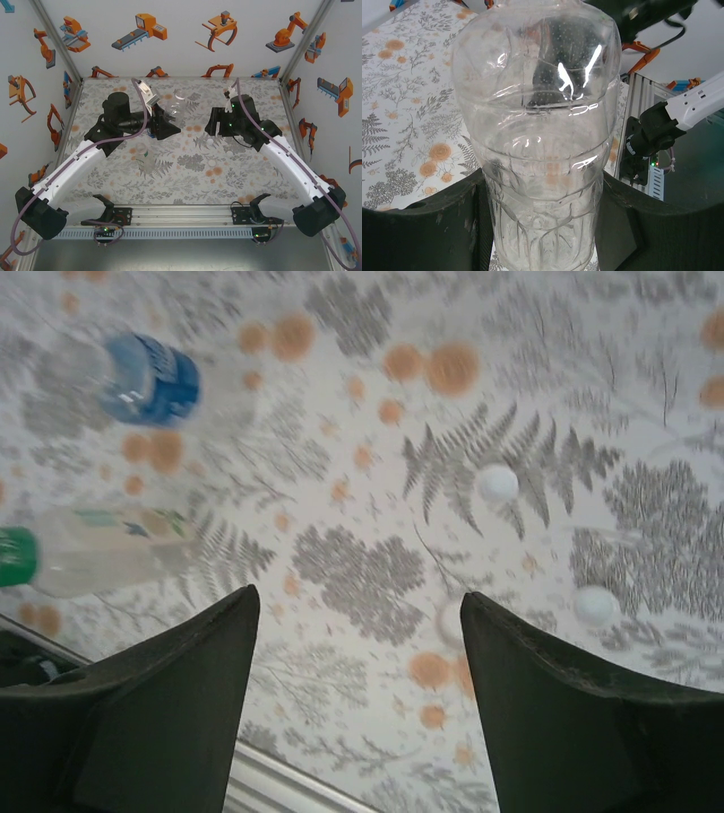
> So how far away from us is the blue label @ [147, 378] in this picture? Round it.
30 cm
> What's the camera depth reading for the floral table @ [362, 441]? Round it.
37 cm
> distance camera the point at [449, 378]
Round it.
34 cm
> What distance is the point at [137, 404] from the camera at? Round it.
31 cm
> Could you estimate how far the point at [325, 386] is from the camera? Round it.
38 cm
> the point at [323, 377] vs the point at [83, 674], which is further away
the point at [323, 377]
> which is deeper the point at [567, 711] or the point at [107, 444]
the point at [107, 444]
